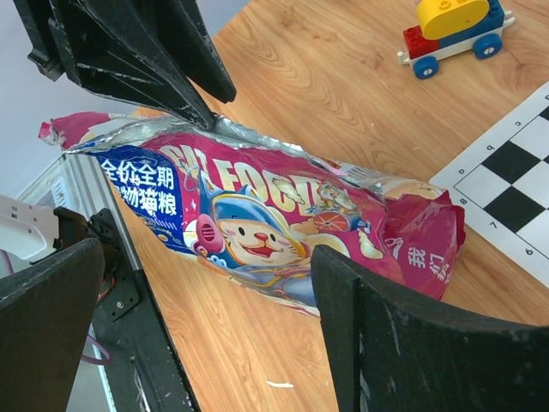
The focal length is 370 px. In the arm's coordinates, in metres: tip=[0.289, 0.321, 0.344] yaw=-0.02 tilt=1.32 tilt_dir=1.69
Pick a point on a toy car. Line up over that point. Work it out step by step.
Toy car: at (447, 33)
Spot straight below the gripper: (352, 322)
Gap right in the image ≈ 0.157 m
Gap up in the image ≈ 0.300 m
Image right, in the arm's axes = (cos(yaw), sin(yaw)) = (cos(-0.02), sin(-0.02)) = (1.000, -0.020)
Image up, in the arm's axes = (-sin(yaw), cos(yaw)) = (0.020, 1.000)
Move = gap right × image right + gap up × image up = 0.157 × (1.000, -0.020) + 0.300 × (0.020, 1.000) = (0.163, 0.297) m
Goal = tip + move = (0.289, 0.321) + (0.163, 0.297) = (0.452, 0.618) m
Length of the move = √(0.163² + 0.297²) = 0.339 m
Lined up before the move (within 0.02 m)? 0.339 ≥ 0.02, so no
